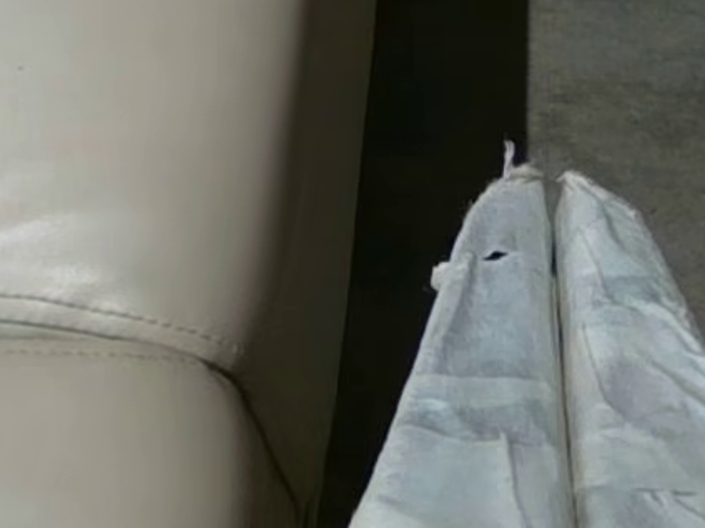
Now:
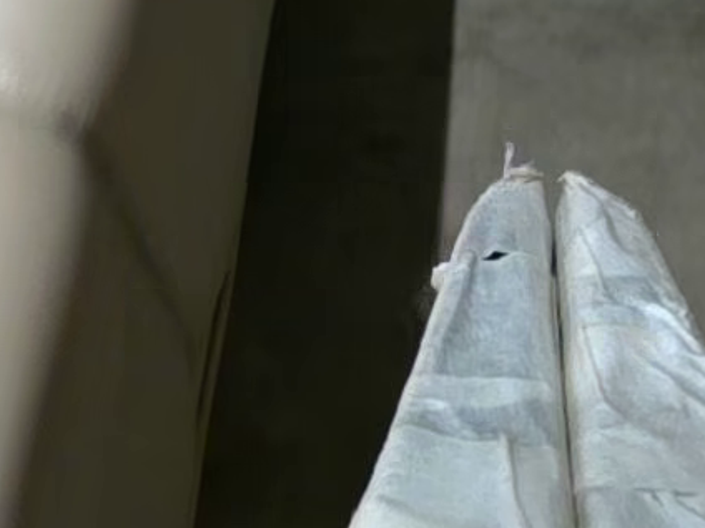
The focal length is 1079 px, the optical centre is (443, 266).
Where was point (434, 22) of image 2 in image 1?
[506, 106]
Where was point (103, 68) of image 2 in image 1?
[253, 293]
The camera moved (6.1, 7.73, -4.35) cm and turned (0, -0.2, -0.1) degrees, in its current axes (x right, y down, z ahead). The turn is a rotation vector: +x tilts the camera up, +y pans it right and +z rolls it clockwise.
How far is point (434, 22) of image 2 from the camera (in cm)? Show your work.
In image 1: (506, 106)
Lens distortion: small
Without the rotation = (506, 106) rotated by (0, 0.2, 0.1) degrees = (510, 106)
Disparity in y = 106 - 22 = 84 px
Pixels from centre = 106 - 266 = -160 px
Depth = (focal length · move down - pixels from centre · move ahead) / disparity = (1079 · 7.73 - (-160) · (-4.35)) / 84 = (8340.67 - 696) / 84 = 7644.67 / 84 = 91.0 cm
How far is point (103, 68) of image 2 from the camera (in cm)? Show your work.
In image 1: (253, 293)
Lens distortion: small
Without the rotation = (253, 293) rotated by (0, 0.2, 0.1) degrees = (257, 293)
Disparity in y = 293 - 68 = 225 px
Pixels from centre = 293 - 266 = 27 px
Depth = (focal length · move down - pixels from centre · move ahead) / disparity = (1079 · 7.73 - 27 · (-4.35)) / 225 = (8340.67 - (-117.45)) / 225 = 8458.12 / 225 = 37.6 cm
